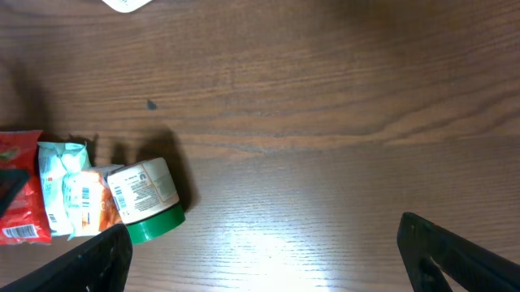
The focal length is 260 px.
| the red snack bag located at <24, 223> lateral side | left |
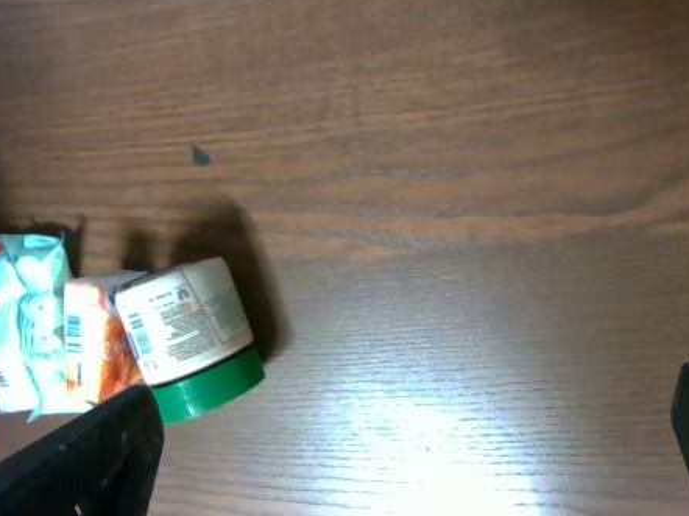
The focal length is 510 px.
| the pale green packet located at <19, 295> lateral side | left |
